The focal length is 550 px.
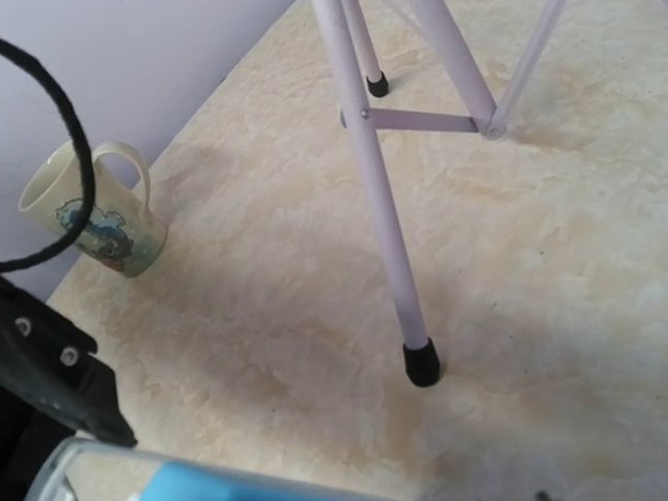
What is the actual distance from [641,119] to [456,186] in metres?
0.130

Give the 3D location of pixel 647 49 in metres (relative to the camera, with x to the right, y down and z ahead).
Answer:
(0.222, -0.142, 0.345)

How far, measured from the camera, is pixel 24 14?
0.610m

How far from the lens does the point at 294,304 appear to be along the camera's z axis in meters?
0.395

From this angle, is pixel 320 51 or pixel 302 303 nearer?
pixel 302 303

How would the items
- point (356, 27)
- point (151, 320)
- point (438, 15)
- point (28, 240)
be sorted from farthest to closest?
point (28, 240) → point (151, 320) → point (356, 27) → point (438, 15)

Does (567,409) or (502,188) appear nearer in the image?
(567,409)

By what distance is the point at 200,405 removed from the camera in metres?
0.389

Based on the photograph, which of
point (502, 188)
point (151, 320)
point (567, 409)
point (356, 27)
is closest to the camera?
point (567, 409)

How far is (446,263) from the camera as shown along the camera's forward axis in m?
0.342

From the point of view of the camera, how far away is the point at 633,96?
0.331 meters

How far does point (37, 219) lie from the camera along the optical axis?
0.498 metres

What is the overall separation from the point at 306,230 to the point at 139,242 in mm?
217

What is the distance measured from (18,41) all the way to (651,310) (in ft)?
2.399

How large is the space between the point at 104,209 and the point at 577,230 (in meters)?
0.430

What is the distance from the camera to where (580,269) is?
289 mm

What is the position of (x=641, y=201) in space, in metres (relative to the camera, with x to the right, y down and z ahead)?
(0.176, -0.028, 0.289)

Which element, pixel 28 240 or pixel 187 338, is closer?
pixel 187 338

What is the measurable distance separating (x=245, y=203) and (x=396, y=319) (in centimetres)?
22.3

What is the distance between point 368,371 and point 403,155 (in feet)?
0.584

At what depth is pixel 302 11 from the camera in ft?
2.297

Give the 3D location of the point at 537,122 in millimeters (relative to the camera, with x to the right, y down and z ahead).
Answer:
(142, -90, 366)

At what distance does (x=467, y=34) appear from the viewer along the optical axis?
1.532 ft
